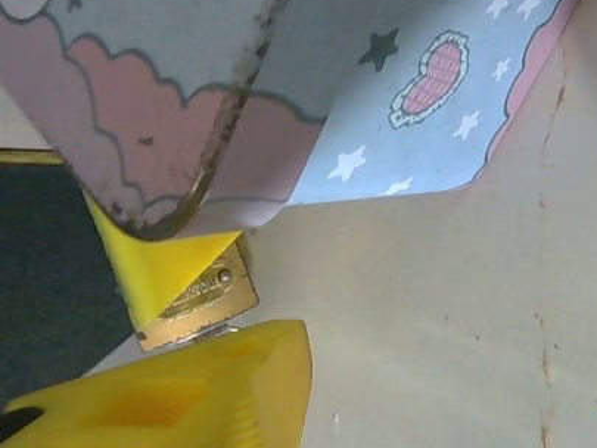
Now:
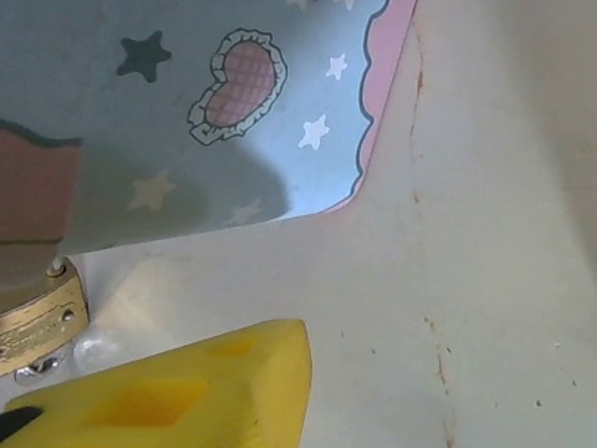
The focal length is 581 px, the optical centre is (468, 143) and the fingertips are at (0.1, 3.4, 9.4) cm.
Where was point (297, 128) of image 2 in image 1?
[457, 120]
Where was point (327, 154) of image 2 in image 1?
[469, 143]
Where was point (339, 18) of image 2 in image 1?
[516, 26]
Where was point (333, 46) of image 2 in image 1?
[504, 51]
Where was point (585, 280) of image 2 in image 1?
out of view
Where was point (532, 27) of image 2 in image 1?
out of view
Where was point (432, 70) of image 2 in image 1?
[574, 86]
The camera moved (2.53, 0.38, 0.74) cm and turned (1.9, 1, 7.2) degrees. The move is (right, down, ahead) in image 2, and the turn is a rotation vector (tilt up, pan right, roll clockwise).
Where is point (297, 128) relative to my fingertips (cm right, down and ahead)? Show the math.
In image 1: (457, 120)
Lens distortion: small
Without the rotation = (457, 120) rotated by (-1.9, -1, -7.2) degrees = (445, 141)
Disparity in x = 445 - 297 = 148 px
Pixels from centre = 445 - 468 = -23 px
Depth = (focal length × move right - pixels from centre × move ahead) / disparity = (581 × 2.53 - (-23) × 0.74) / 148 = (1469.93 - (-17.02)) / 148 = 1486.95 / 148 = 10.0 cm
Right of the camera = (x - centre x) × depth / focal length = (297 - 468) × 10.0 / 581 = -2.9 cm
Down from the camera = (y - centre y) × depth / focal length = (128 - 143) × 10.0 / 581 = -0.3 cm
From the fingertips = (right, down, depth) - fingertips = (-2.9, -0.3, 10.0) - (0.1, 3.4, 9.4) = (-3.0, -3.7, 0.6) cm
Between the fingers? no
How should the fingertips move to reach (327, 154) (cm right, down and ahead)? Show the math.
In image 1: (469, 143)
Lens distortion: small
Without the rotation = (469, 143) rotated by (-1.9, -1, -7.2) degrees = (460, 163)
Disparity in x = 460 - 327 = 133 px
Pixels from centre = 460 - 468 = -8 px
Depth = (focal length × move right - pixels from centre × move ahead) / disparity = (581 × 2.53 - (-8) × 0.74) / 133 = (1469.93 - (-5.92)) / 133 = 1475.85 / 133 = 11.1 cm
Right of the camera = (x - centre x) × depth / focal length = (327 - 468) × 11.1 / 581 = -2.7 cm
Down from the camera = (y - centre y) × depth / focal length = (154 - 143) × 11.1 / 581 = 0.2 cm
From the fingertips = (right, down, depth) - fingertips = (-2.7, 0.2, 11.1) - (0.1, 3.4, 9.4) = (-2.8, -3.2, 1.7) cm
Between the fingers? no
